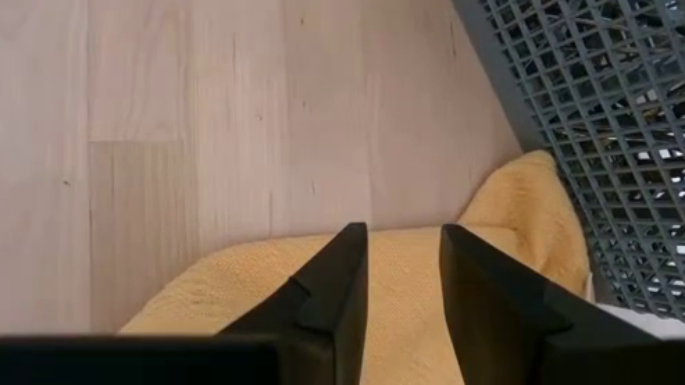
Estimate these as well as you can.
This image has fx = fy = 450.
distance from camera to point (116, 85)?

21.6 cm.

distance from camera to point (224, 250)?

22.2 cm.

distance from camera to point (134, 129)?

21.8 cm.

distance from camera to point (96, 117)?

21.3 cm.

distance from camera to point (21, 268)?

19.9 cm.

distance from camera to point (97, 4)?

21.5 cm.

